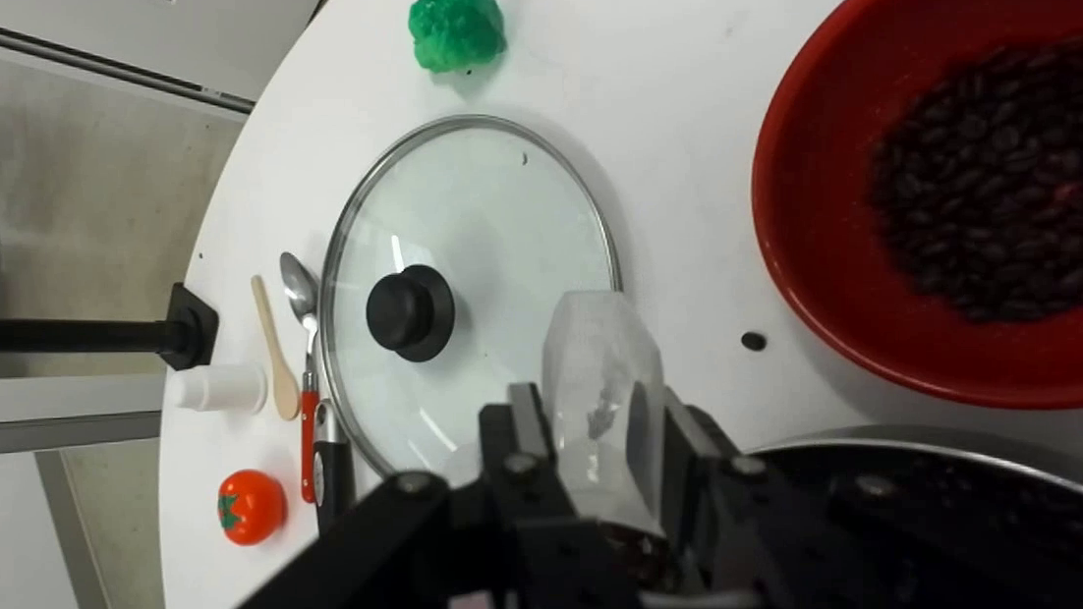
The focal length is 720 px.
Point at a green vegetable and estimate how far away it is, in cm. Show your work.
Location: (442, 52)
Edges: (412, 34), (502, 34)
Size in pixels = 502 - 412 = 90 px
Actual size: about 5.5 cm
Distance = focal length * actual size / size in pixels = 720 * 5.5 / 90 = 44.0 cm
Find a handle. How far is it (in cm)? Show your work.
Location: (312, 393)
Edges: (310, 390), (310, 502)
Size in pixels = 502 - 390 = 112 px
Actual size: about 8.8 cm
Distance = focal length * actual size / size in pixels = 720 * 8.8 / 112 = 56.6 cm
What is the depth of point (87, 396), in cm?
195.7
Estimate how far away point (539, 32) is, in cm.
41.7
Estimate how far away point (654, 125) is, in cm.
37.3
